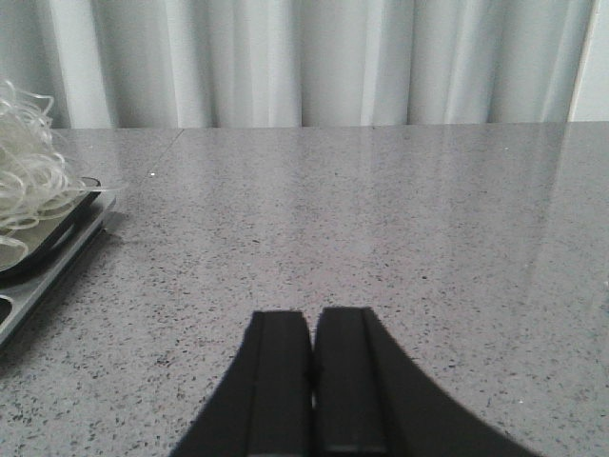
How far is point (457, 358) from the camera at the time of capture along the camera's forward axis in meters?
0.242

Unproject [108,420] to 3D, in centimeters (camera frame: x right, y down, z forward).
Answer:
(-8.5, 8.9, 20.8)

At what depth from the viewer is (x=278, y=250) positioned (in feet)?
1.136

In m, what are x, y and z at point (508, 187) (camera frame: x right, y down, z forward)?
(0.202, -0.030, 0.461)

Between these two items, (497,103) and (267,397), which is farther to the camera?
(497,103)

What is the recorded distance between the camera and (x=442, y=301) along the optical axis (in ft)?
0.945

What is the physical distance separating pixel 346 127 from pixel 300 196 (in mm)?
279

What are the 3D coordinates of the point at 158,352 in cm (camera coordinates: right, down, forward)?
(-7.5, 7.1, 24.7)

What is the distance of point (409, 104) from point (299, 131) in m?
0.185

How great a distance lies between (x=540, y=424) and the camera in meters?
0.205

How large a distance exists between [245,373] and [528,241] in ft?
1.079

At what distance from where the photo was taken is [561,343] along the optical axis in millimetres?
253

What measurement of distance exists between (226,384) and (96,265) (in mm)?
278

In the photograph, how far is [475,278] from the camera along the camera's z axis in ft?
1.022

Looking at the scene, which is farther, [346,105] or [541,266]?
[346,105]

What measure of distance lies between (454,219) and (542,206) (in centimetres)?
9.0

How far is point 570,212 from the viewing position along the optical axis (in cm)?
40.7

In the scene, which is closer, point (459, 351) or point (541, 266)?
point (459, 351)

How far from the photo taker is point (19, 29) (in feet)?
2.102

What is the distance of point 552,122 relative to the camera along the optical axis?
0.698 m

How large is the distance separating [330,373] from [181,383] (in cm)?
16.2

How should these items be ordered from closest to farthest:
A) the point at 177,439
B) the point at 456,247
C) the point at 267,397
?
the point at 267,397
the point at 177,439
the point at 456,247

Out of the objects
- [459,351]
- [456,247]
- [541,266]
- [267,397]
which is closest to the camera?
[267,397]
